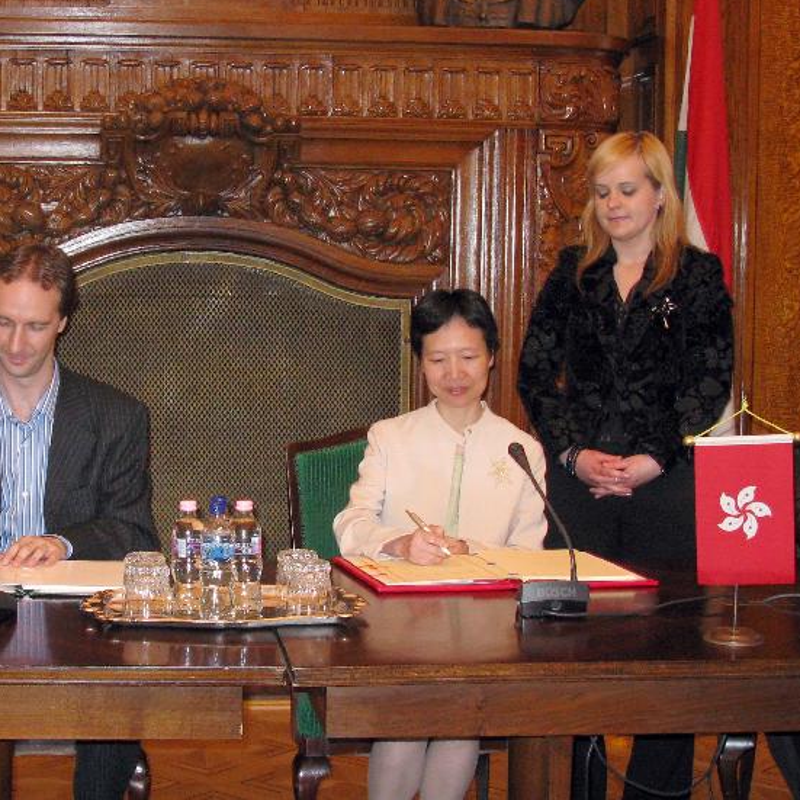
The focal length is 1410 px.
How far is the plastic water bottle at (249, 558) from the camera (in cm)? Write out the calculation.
Opposite edges: (245, 499), (249, 617)
Physical size across the line of sight: about 19.2 cm
Apparent size = sqrt((249 - 245)^2 + (617 - 499)^2) = 118 px
Depth = focal length * physical size / apparent size = 1410 * 19.2 / 118 = 229.4 cm
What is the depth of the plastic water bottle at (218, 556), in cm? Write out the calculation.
Opposite edges: (217, 495), (216, 619)
Physical size across the line of sight: about 19.9 cm
Apparent size = sqrt((217 - 216)^2 + (619 - 495)^2) = 124 px
Depth = focal length * physical size / apparent size = 1410 * 19.9 / 124 = 226.3 cm
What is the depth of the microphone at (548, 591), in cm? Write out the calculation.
Opposite edges: (518, 442), (529, 618)
Physical size across the line of sight: about 25.9 cm
Apparent size = sqrt((529 - 518)^2 + (618 - 442)^2) = 176 px
Depth = focal length * physical size / apparent size = 1410 * 25.9 / 176 = 207.5 cm
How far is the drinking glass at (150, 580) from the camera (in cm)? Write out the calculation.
Opposite edges: (147, 550), (147, 618)
Physical size across the line of sight: about 10.0 cm
Apparent size = 618 - 550 = 68 px
Depth = focal length * physical size / apparent size = 1410 * 10.0 / 68 = 207.4 cm
